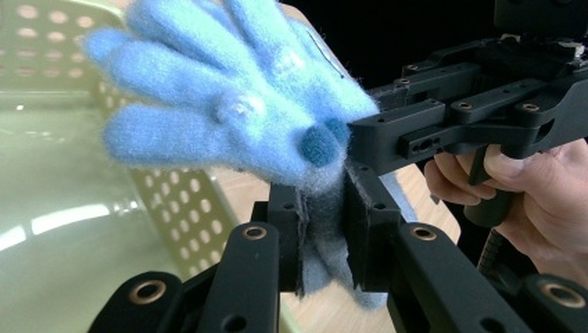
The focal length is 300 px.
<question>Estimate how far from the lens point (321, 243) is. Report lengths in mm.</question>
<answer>around 84 mm</answer>
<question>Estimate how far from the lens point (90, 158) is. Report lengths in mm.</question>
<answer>around 229 mm</answer>
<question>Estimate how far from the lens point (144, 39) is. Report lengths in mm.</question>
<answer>around 89 mm</answer>
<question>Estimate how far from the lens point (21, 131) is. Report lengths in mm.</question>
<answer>around 210 mm</answer>
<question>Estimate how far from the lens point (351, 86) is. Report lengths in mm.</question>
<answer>around 118 mm</answer>
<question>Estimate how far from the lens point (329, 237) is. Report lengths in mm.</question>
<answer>around 84 mm</answer>
